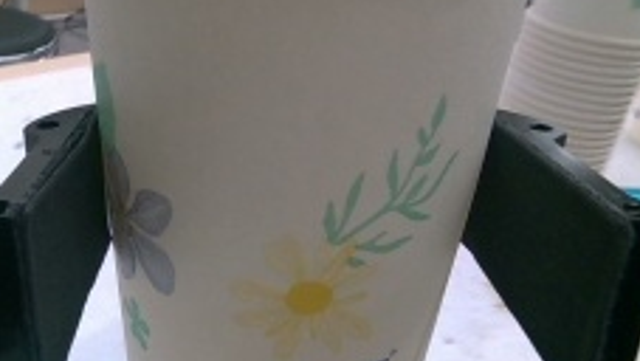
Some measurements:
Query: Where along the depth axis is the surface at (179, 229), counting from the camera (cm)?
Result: Roughly 7.8 cm.
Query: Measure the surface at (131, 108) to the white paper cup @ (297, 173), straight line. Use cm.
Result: About 2.3 cm apart.
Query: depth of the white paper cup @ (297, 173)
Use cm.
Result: 7.2 cm or so.
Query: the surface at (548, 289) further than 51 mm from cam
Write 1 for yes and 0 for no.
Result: 1
